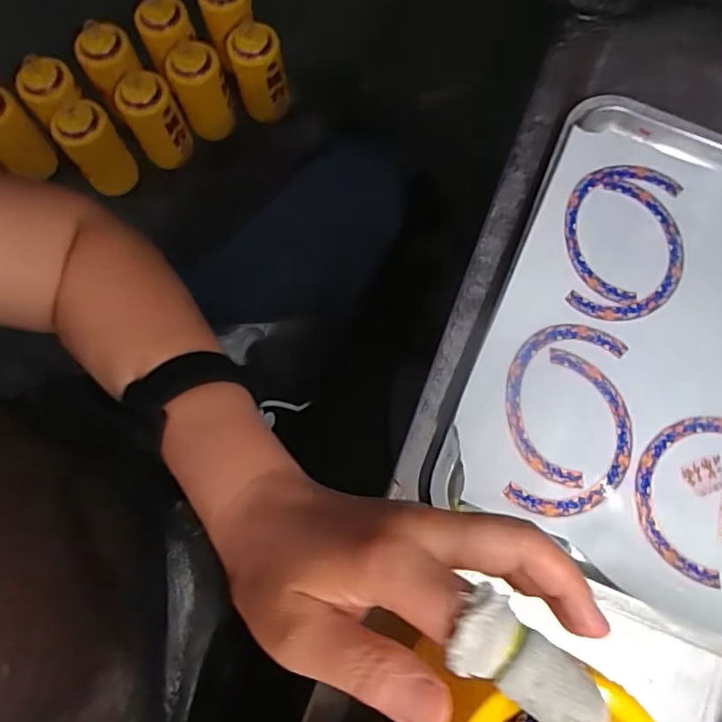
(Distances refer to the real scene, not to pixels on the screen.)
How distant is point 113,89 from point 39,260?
88.4cm

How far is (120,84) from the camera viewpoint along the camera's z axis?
1.04m

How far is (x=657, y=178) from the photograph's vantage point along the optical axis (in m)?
0.44

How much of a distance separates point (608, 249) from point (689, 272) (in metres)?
0.07

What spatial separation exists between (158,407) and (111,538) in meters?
0.07

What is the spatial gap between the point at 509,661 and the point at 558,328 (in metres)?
0.26

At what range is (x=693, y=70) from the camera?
48.1 cm

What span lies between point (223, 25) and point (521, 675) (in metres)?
1.25

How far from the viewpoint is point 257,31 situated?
110.2 cm

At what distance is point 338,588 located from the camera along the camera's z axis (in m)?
0.21

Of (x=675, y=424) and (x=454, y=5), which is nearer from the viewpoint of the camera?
(x=675, y=424)

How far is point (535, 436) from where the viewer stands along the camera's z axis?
379mm

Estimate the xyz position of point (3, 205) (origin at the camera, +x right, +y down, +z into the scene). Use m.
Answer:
(-0.185, -0.080, 0.313)

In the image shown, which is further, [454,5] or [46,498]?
[454,5]

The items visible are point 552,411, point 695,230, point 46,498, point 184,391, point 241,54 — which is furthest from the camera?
point 241,54

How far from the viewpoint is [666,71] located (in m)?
0.48

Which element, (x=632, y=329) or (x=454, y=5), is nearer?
(x=632, y=329)

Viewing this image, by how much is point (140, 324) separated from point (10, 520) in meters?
0.12

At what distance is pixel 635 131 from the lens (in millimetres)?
447

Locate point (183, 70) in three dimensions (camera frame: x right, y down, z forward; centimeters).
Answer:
(-30.8, -50.3, 105.0)

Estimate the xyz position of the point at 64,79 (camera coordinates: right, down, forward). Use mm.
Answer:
(-509, -483, 1050)

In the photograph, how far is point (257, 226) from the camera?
1.785ft

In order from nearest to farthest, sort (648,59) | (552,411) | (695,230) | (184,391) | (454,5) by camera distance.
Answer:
(184,391) < (552,411) < (695,230) < (648,59) < (454,5)
